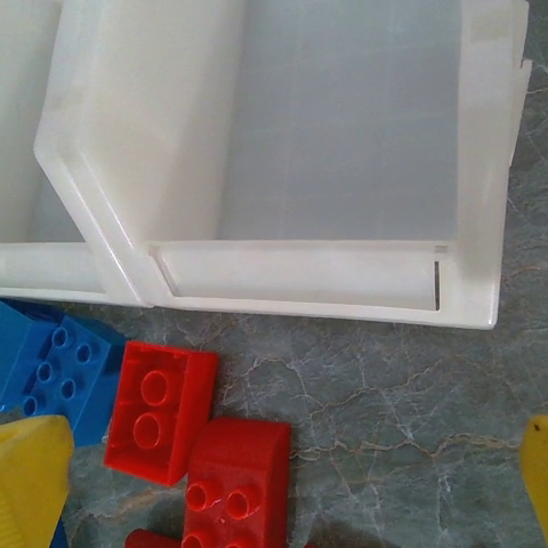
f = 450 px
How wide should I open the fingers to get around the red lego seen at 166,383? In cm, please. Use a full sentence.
The red lego seen at 166,383 measures 3.6 centimetres across.
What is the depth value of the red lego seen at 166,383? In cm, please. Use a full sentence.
The camera is separated from the red lego seen at 166,383 by 16.8 centimetres.
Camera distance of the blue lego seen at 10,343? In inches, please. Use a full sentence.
From where the picture was taken, the blue lego seen at 10,343 is about 7.6 inches away.
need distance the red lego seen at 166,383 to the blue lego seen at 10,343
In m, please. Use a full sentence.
From the red lego seen at 166,383 to the blue lego seen at 10,343 it is 0.080 metres.
